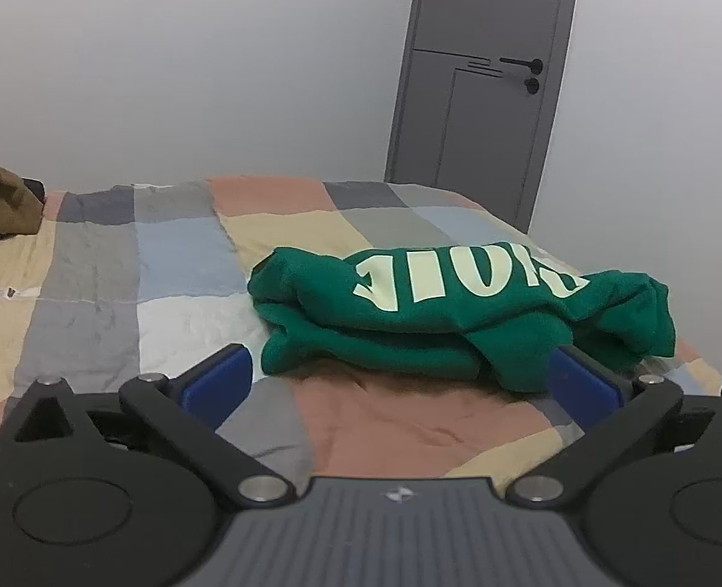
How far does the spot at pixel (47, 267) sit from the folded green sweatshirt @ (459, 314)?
66.0 centimetres.
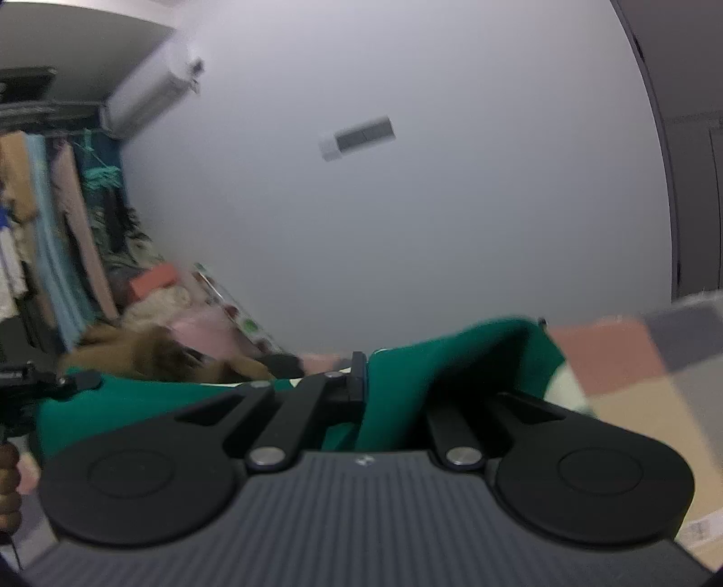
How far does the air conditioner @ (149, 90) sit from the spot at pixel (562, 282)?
237.0 centimetres.
